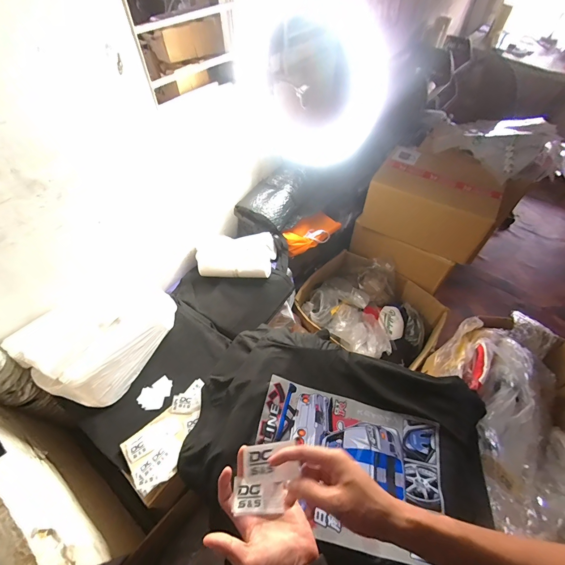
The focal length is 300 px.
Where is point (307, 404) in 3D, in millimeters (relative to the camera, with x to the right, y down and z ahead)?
(61, 300, 741)

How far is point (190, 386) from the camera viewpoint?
0.79 m

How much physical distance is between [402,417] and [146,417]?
63.2 cm

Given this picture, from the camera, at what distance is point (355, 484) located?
1.073 feet

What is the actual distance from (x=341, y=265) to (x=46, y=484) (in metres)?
1.21

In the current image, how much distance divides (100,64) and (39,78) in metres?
0.13

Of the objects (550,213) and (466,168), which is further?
(550,213)

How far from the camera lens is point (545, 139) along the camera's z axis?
111.1 cm

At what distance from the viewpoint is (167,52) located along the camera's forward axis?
0.99 metres

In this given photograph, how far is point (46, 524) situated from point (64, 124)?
81.1 cm

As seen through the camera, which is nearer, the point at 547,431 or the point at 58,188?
the point at 58,188

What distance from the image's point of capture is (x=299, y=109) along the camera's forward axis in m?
1.73

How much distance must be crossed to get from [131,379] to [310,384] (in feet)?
1.55

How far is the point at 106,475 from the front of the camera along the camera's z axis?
928 millimetres

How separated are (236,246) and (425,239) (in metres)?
0.75

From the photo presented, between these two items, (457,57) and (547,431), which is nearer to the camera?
(547,431)

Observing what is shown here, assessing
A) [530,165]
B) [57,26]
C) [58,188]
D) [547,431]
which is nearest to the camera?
[57,26]

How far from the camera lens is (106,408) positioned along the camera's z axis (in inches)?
30.56

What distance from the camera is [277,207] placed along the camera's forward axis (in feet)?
3.75

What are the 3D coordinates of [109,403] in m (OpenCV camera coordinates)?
(-0.444, 0.311, 0.773)

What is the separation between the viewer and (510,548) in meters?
0.30

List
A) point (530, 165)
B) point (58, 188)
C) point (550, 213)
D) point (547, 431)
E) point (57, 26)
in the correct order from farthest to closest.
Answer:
1. point (550, 213)
2. point (530, 165)
3. point (547, 431)
4. point (58, 188)
5. point (57, 26)

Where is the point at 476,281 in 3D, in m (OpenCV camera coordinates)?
(1.090, -0.004, 1.692)
